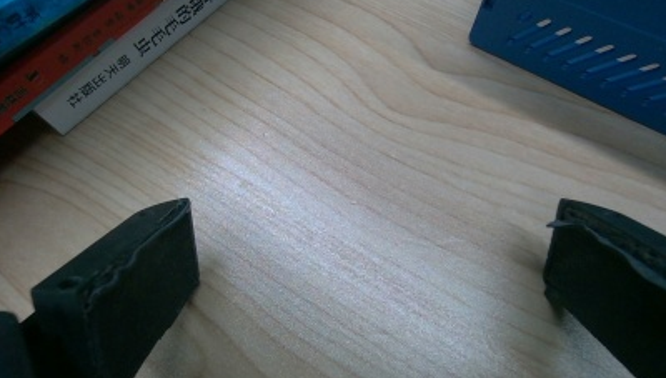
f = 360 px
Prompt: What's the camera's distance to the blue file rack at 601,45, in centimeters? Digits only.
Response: 10.6

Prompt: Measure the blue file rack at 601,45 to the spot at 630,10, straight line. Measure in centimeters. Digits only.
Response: 1.2

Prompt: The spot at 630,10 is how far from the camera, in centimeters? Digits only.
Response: 9.6

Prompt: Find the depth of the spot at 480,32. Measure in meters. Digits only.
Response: 0.127

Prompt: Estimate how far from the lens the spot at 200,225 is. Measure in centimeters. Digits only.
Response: 10.4

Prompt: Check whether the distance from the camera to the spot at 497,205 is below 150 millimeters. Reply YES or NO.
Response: YES

